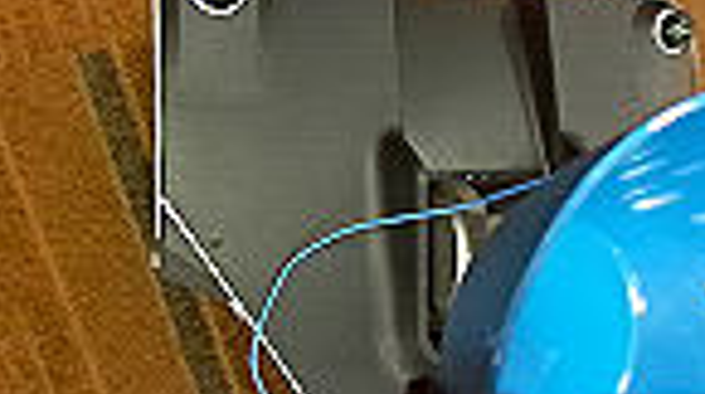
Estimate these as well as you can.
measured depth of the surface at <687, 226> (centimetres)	16.0
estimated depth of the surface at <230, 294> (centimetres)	37.1
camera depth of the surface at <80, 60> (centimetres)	63.0
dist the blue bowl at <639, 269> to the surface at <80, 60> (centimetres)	71.1
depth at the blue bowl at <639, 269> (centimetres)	17.2
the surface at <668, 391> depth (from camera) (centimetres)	16.6
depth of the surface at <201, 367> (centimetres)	67.6
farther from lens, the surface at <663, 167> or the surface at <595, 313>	surface at <595, 313>
